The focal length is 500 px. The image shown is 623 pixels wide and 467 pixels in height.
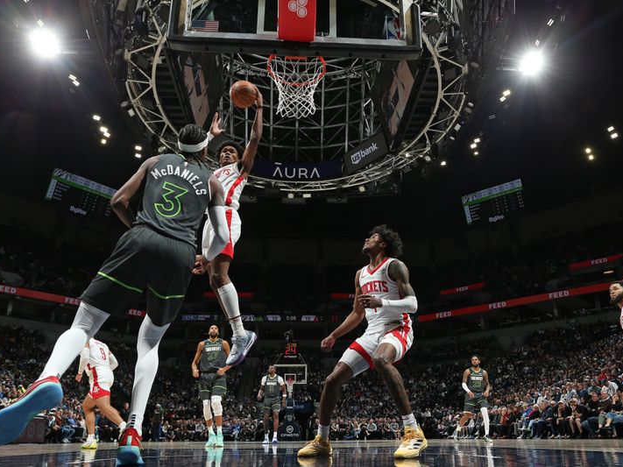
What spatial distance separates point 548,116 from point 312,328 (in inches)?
801

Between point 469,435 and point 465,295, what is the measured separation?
51.9ft

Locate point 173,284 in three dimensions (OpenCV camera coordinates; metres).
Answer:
(-0.88, 0.32, 3.14)

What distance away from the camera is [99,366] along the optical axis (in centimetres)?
772

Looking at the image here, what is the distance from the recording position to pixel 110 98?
68.2ft

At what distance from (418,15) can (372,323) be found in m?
5.16

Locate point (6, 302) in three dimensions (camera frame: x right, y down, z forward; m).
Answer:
(-17.79, 4.04, 28.50)

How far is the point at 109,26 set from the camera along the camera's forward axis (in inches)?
479

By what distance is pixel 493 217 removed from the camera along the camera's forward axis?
102 feet

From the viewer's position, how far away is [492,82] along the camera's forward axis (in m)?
18.1

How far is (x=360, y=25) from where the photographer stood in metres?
13.8

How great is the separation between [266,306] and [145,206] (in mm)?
31857

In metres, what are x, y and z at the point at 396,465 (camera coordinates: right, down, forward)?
(0.57, 1.56, 3.34)

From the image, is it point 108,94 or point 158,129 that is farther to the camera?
point 108,94

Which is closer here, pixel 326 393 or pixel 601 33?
pixel 326 393

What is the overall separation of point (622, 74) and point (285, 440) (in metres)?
19.9

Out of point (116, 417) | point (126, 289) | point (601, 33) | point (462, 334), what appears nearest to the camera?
point (126, 289)

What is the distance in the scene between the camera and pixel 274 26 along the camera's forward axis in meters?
9.48

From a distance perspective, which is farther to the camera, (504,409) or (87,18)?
(504,409)

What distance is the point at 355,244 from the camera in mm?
37465

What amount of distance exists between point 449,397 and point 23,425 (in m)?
26.7

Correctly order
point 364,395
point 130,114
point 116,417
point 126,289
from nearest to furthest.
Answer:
1. point 126,289
2. point 116,417
3. point 130,114
4. point 364,395

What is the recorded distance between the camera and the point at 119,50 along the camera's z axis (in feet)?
42.0
